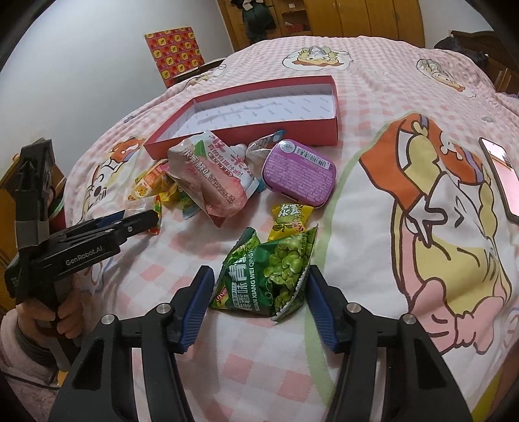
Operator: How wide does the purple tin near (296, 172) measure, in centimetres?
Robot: 5.9 cm.
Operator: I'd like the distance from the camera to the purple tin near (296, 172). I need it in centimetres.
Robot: 15.3 cm.
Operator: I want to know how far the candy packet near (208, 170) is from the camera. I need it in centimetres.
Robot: 13.9 cm.
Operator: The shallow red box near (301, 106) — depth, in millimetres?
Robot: 258 mm.
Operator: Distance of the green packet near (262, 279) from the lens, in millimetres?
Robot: 102 mm.
